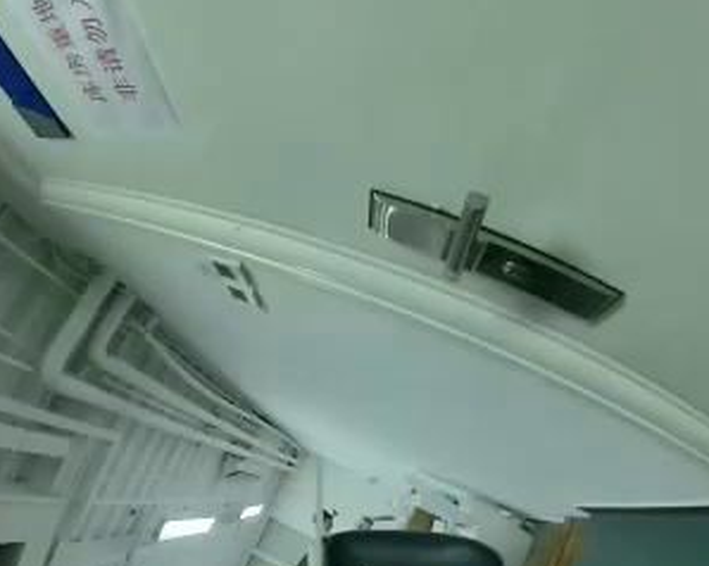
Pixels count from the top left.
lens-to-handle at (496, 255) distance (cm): 42.7
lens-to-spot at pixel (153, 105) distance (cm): 45.4
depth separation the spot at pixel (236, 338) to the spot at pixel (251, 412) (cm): 170.0
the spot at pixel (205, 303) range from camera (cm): 110.1
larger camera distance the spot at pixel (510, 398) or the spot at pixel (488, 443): spot at pixel (488, 443)
